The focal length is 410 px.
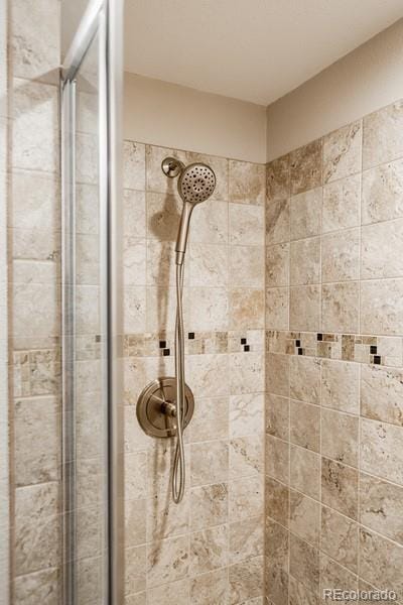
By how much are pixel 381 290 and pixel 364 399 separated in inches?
12.9

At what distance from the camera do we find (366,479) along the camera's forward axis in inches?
47.8

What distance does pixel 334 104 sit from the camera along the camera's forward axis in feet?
4.41

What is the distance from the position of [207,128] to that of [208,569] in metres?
1.65

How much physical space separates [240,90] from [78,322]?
52.2 inches

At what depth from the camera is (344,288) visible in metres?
1.30

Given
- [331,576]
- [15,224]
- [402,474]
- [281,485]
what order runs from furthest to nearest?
1. [281,485]
2. [331,576]
3. [402,474]
4. [15,224]

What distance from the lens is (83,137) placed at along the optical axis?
0.54m

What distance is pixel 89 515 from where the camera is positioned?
549 millimetres

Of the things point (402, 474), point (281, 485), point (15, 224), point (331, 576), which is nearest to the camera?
point (15, 224)

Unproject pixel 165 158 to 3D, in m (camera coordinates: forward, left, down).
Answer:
(1.45, 0.13, -0.51)

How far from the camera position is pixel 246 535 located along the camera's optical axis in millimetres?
1615

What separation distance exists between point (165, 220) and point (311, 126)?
61 cm

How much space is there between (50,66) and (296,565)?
5.43ft

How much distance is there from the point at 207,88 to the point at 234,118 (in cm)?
15

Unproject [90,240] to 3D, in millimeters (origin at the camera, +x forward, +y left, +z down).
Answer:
(540, 146, -82)

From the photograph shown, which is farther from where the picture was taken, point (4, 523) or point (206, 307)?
point (206, 307)

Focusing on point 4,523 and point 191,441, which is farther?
point 191,441

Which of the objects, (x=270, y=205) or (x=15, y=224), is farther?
(x=270, y=205)

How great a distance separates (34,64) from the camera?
0.50 m

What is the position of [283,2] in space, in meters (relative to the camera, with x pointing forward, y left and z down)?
(1.08, -0.22, -0.79)

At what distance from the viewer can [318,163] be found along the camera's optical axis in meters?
1.40

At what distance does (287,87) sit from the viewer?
1514 millimetres
